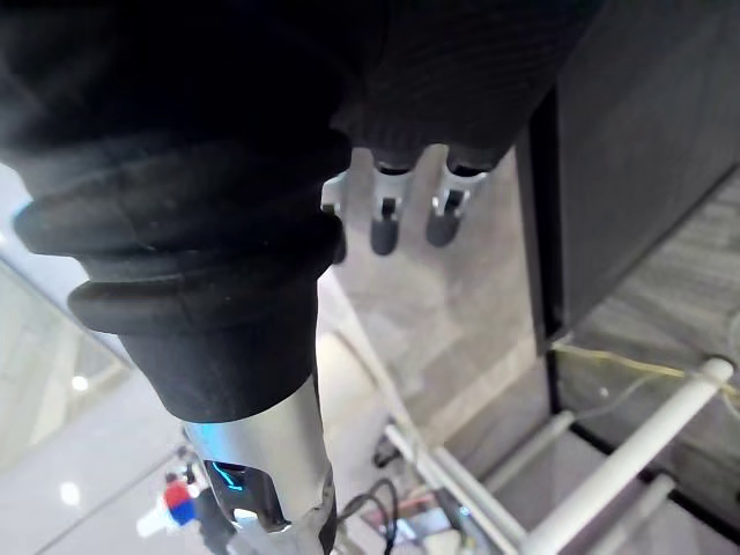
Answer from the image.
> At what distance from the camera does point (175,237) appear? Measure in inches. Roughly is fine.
4
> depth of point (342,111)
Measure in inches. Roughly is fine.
4
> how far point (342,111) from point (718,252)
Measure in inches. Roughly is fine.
38
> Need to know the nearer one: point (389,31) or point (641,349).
point (389,31)
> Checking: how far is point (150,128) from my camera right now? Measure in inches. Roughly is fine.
4
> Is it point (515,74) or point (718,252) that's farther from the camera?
point (718,252)
